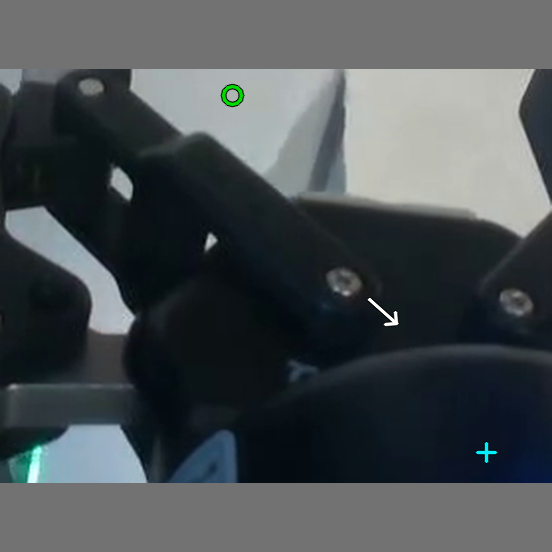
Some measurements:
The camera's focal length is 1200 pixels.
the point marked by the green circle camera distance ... 55.1 centimeters
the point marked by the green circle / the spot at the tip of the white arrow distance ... 42.2 centimeters
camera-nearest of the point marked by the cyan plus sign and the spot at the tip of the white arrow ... The point marked by the cyan plus sign
